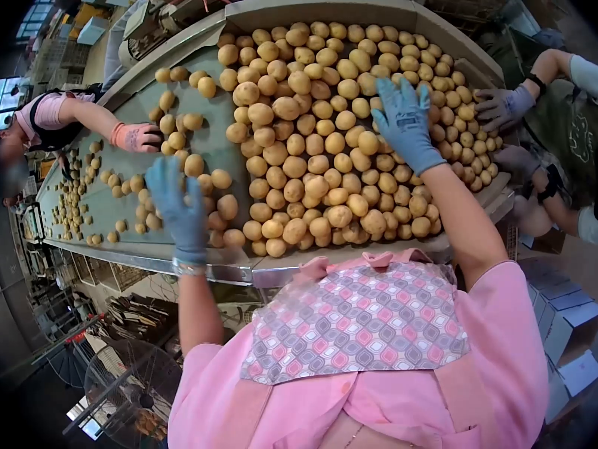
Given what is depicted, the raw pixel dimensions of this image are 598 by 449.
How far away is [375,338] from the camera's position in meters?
0.20

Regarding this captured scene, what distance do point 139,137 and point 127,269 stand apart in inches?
42.88

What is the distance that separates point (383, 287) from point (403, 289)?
0.03 metres

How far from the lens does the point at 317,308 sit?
10.19 inches

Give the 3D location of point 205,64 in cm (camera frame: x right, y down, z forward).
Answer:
(-21.5, -36.5, 39.7)

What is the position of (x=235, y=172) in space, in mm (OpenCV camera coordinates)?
(-133, -109, 457)

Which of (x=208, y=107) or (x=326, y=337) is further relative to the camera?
(x=208, y=107)

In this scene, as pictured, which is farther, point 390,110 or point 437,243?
point 437,243

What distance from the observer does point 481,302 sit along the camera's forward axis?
20.2 centimetres

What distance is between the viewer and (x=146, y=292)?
212.8cm

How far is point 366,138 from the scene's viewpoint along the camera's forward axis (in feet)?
1.31

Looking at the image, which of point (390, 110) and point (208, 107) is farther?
point (208, 107)

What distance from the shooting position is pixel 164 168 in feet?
1.15

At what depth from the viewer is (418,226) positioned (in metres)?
0.43

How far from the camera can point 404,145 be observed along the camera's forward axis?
1.170ft

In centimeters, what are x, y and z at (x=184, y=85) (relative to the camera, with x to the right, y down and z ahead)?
(-27.2, -33.0, 42.1)

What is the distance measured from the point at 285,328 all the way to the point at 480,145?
0.60 meters

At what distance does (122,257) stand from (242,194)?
50.5cm

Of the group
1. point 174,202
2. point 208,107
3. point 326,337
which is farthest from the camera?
point 208,107

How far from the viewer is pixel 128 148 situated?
0.43 metres

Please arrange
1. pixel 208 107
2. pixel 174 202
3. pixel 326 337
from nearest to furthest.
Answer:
pixel 326 337
pixel 174 202
pixel 208 107

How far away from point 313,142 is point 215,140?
204mm

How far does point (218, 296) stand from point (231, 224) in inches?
26.00
